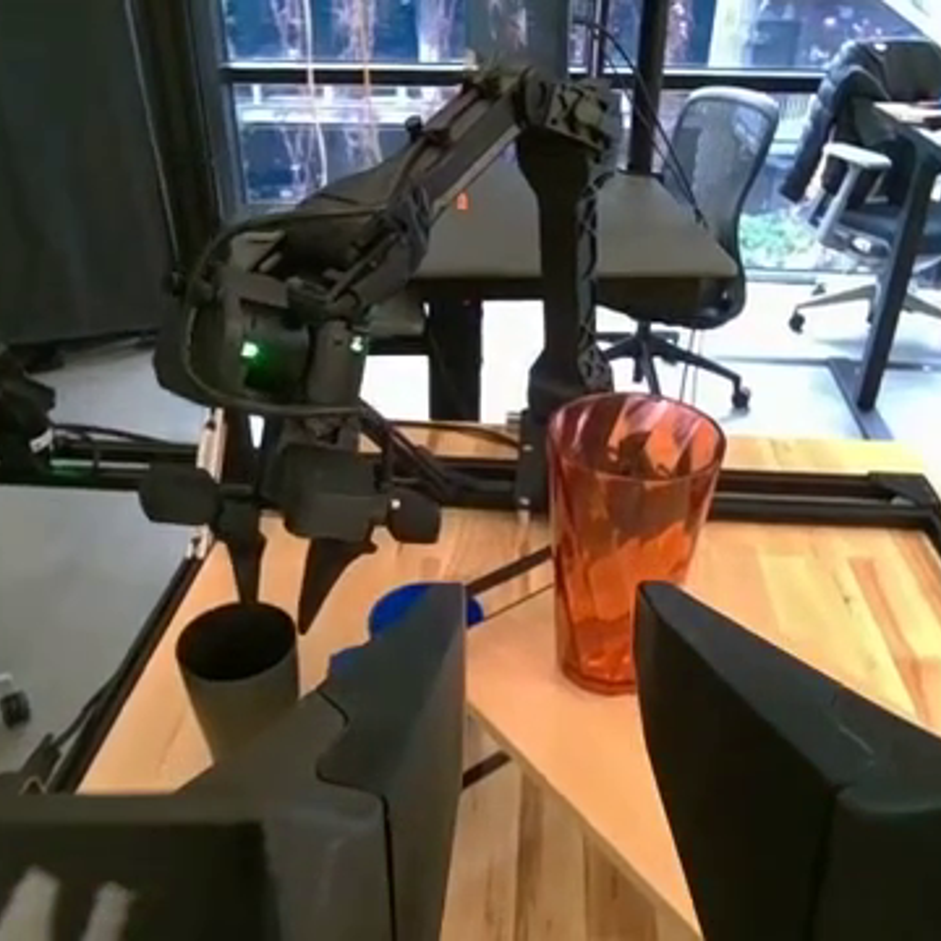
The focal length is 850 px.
Can you tell me the distance from the gripper's fingers to the orange tumbler at (633, 443)? No need to be exact. Write numbers in words. Answer: fifteen inches
